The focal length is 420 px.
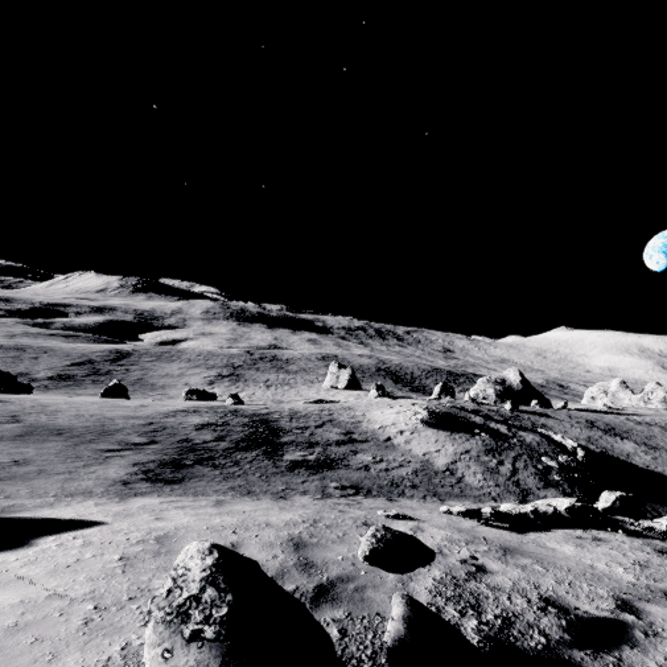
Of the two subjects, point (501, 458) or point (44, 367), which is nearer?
point (501, 458)

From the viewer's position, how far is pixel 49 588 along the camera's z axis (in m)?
4.88

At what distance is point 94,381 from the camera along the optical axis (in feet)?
191

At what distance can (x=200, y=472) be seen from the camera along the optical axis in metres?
13.8

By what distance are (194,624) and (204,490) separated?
31.8 ft

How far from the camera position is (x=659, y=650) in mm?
4165

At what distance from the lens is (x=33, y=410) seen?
19531 mm

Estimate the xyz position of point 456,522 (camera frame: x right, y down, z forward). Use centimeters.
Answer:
(314, 483, 1016)

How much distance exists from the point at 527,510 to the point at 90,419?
58.3ft

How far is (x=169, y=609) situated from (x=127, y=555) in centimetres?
342

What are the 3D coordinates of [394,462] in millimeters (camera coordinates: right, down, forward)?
(3116, 6609, 20631)

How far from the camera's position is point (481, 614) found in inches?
195

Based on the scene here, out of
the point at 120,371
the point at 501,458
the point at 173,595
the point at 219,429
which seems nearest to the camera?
the point at 173,595

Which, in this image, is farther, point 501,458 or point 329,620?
point 501,458

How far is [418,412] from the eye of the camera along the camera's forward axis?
110 ft

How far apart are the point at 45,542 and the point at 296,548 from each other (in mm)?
3613

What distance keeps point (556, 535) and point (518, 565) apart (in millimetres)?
3563

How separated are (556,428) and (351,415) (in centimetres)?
2549

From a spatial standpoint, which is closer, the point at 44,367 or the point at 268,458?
the point at 268,458

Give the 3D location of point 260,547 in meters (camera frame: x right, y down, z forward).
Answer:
(-1.16, 3.52, 6.78)

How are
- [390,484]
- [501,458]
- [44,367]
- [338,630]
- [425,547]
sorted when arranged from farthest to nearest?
[44,367] > [501,458] > [390,484] > [425,547] > [338,630]

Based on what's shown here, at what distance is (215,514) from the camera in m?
8.72

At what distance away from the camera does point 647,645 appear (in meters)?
4.27
